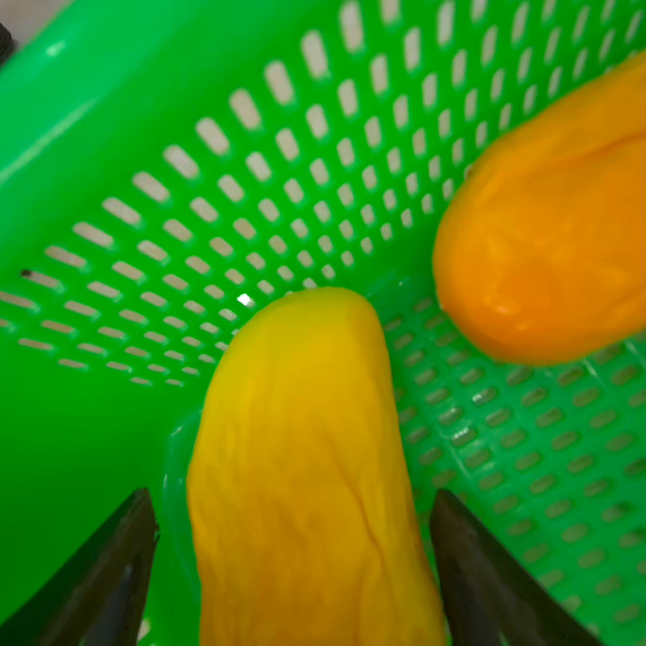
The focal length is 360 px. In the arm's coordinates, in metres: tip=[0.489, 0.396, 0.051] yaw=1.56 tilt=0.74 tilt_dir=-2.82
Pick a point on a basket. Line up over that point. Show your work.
Basket: pixel (73, 196)
Going straight down, the gripper lands at: (300, 516)
Offset right in the picture ≈ -0.024 m
Offset up in the picture ≈ 0.059 m
Picture right, in the arm's axes = (cos(yaw), sin(yaw)) = (cos(1.56), sin(1.56)) = (0.011, 1.000)
Picture up, in the arm's axes = (-sin(yaw), cos(yaw)) = (-1.000, 0.011)
Move = offset right * picture right + offset up * picture up = -0.024 * (0.011, 1.000) + 0.059 * (-1.000, 0.011) = (-0.059, -0.023) m
Target = tip + move = (0.489, 0.396) + (-0.059, -0.023) = (0.430, 0.373) m
Length of the move = sqrt((-0.059)^2 + (-0.023)^2) = 0.063 m
Lined up before moving (within 0.02 m)? 0.063 >= 0.02, so no
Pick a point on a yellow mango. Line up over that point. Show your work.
Yellow mango: pixel (296, 391)
Going straight down, the gripper lands at: (300, 516)
Offset right in the picture ≈ 0.005 m
Offset up in the picture ≈ 0.029 m
Picture right, in the arm's axes = (cos(yaw), sin(yaw)) = (cos(1.56), sin(1.56)) = (0.011, 1.000)
Picture up, in the arm's axes = (-sin(yaw), cos(yaw)) = (-1.000, 0.011)
Move = offset right * picture right + offset up * picture up = 0.005 * (0.011, 1.000) + 0.029 * (-1.000, 0.011) = (-0.029, 0.005) m
Target = tip + move = (0.489, 0.396) + (-0.029, 0.005) = (0.460, 0.401) m
Length of the move = sqrt((-0.029)^2 + 0.005^2) = 0.029 m
Lined up before moving (within 0.02 m)? 0.029 >= 0.02, so no
